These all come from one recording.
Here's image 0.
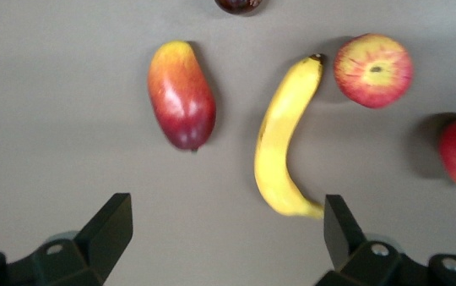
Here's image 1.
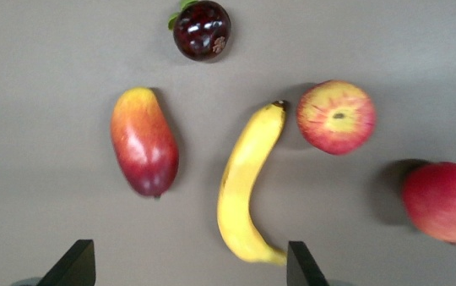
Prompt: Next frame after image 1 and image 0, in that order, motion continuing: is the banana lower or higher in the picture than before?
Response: higher

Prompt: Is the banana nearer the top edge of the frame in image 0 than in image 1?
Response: yes

